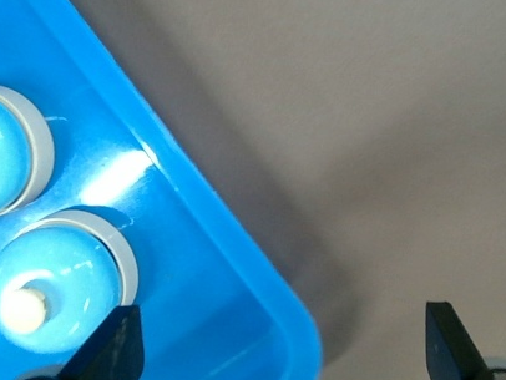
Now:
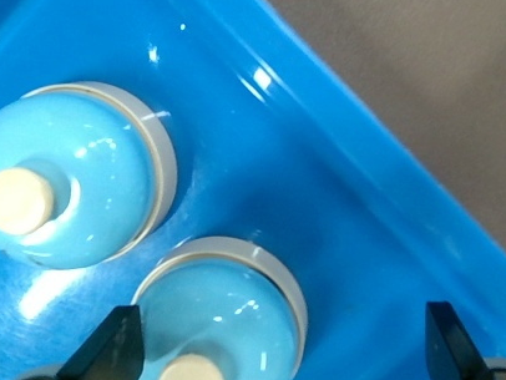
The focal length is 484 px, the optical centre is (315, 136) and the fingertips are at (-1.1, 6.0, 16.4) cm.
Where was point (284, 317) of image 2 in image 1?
[113, 276]
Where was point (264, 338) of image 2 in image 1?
[91, 289]
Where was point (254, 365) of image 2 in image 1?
[79, 305]
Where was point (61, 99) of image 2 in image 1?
out of view
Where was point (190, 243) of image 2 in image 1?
[59, 213]
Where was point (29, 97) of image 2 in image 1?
out of view
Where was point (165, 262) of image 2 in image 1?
[35, 224]
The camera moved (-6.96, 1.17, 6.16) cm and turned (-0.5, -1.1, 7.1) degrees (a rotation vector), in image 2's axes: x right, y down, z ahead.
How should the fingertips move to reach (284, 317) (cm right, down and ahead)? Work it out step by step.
Same point in image 1: (113, 276)
Lens distortion: small
Without the rotation = (113, 276) rotated by (0.5, 1.1, -7.1) degrees = (143, 293)
Disparity in x = 143 - 284 = -141 px
Pixels from centre = 143 - 315 = -172 px
Depth = (focal length × move right - pixels from centre × move ahead) / disparity = (484 × (-6.96) - (-172) × 6.16) / (-141) = (-3368.64 - (-1059.52)) / (-141) = -2309.12 / (-141) = 16.4 cm
Right of the camera = (x - centre x) × depth / focal length = (284 - 315) × 16.4 / 484 = -1.1 cm
Down from the camera = (y - centre y) × depth / focal length = (317 - 136) × 16.4 / 484 = 6.1 cm
Offset = (right, down, depth) - fingertips = (-1.1, 6.1, 16.4) - (-1.1, 6.0, 16.4) = (0.0, 0.1, 0.0) cm
Between the fingers? yes
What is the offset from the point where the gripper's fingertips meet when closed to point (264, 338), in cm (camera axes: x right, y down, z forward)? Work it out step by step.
Same point in image 1: (91, 289)
Lens distortion: small
Without the rotation = (91, 289) rotated by (0.5, 1.1, -7.1) degrees = (123, 309)
Disparity in x = 123 - 264 = -141 px
Pixels from centre = 123 - 315 = -192 px
Depth = (focal length × move right - pixels from centre × move ahead) / disparity = (484 × (-6.96) - (-192) × 6.16) / (-141) = (-3368.64 - (-1182.72)) / (-141) = -2185.92 / (-141) = 15.5 cm
Right of the camera = (x - centre x) × depth / focal length = (264 - 315) × 15.5 / 484 = -1.6 cm
Down from the camera = (y - centre y) × depth / focal length = (338 - 136) × 15.5 / 484 = 6.5 cm
Offset = (right, down, depth) - fingertips = (-1.6, 6.5, 15.5) - (-1.1, 6.0, 16.4) = (-0.5, 0.5, -0.9) cm
Between the fingers? yes
